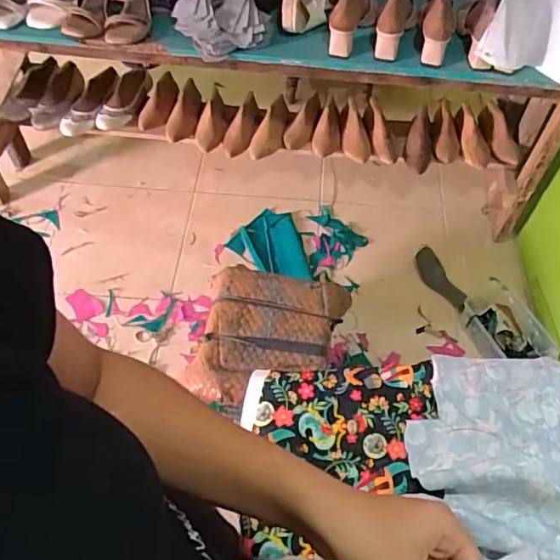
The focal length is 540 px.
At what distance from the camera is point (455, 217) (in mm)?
1821

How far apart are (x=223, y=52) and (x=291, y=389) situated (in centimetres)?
82.3

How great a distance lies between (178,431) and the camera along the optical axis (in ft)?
1.201

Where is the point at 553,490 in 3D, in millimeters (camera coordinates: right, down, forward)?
(267, 206, 517)

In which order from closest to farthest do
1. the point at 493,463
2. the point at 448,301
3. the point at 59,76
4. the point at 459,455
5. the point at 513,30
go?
the point at 493,463, the point at 459,455, the point at 513,30, the point at 448,301, the point at 59,76

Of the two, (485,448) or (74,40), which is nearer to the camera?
(485,448)

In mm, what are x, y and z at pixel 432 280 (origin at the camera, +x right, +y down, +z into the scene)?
(457, -1, 1590)

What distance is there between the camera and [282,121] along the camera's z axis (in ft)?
5.321

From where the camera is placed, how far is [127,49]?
120.9 cm

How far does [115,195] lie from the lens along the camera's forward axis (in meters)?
1.803

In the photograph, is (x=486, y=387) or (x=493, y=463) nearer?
(x=493, y=463)

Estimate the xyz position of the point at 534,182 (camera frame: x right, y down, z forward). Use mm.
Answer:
(719, -277, 1475)

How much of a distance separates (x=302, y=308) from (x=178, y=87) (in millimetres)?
858

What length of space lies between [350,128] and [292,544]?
128.0 centimetres

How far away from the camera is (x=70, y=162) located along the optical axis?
190.5 cm

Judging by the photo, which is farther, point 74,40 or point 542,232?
point 542,232

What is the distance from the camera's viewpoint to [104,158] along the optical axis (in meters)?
1.875

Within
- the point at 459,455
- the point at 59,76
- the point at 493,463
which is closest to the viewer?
the point at 493,463

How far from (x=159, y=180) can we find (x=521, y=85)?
45.02 inches

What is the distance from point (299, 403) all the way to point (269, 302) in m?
0.619

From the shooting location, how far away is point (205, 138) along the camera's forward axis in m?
1.626

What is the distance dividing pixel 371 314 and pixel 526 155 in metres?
0.664

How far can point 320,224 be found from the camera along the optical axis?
1710mm
